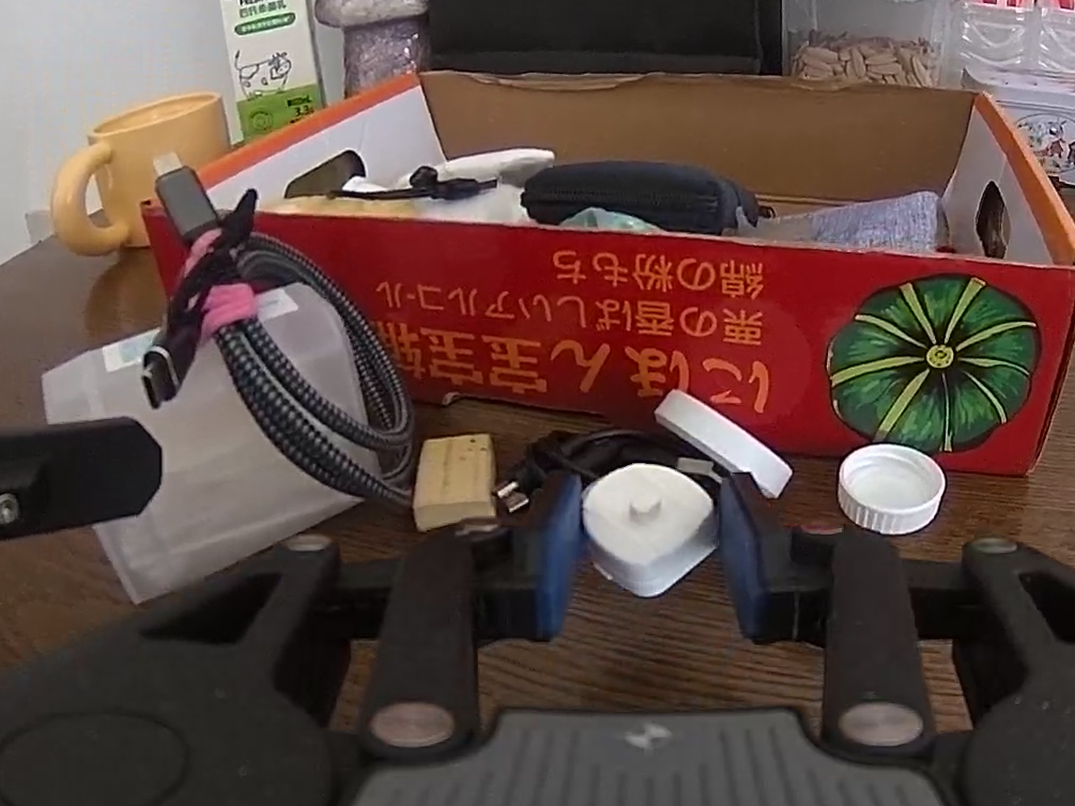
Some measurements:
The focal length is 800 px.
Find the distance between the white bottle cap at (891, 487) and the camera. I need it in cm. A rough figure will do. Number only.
21
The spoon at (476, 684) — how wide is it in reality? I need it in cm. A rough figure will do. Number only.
no spoon visible
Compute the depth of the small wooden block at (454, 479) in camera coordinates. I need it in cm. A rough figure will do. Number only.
21
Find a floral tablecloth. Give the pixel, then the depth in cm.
not in this picture
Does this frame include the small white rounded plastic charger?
yes
